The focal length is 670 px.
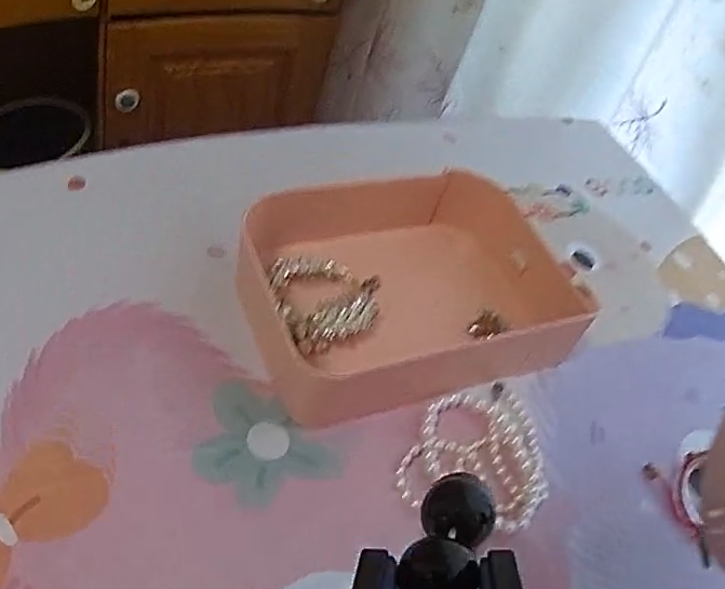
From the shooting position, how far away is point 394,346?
38.1 cm

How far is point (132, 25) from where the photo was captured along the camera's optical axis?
81.0 centimetres

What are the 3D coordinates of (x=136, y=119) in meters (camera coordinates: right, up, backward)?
(-0.336, 0.265, -0.926)

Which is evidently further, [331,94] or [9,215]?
[331,94]

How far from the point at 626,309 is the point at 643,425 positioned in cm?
10.1

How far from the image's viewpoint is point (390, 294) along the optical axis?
408mm

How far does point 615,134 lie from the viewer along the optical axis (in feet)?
2.09

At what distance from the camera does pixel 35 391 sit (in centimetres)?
31.3

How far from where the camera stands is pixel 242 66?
3.059ft

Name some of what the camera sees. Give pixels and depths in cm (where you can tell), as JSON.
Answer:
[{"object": "silver chain", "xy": [326, 310]}, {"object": "black bead bracelet", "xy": [440, 580]}, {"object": "pearl strand", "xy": [485, 455]}, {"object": "pink tray", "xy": [413, 387], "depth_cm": 34.5}]

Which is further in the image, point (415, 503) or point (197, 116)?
point (197, 116)

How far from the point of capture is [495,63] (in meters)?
0.66

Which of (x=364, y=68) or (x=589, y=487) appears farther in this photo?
(x=364, y=68)

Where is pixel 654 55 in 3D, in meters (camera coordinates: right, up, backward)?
(0.269, 0.238, -0.566)

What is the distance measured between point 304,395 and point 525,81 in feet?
1.61

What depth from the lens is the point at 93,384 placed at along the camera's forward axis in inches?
12.76

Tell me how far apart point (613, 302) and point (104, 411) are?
1.140ft

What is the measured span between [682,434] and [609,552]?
0.11 m
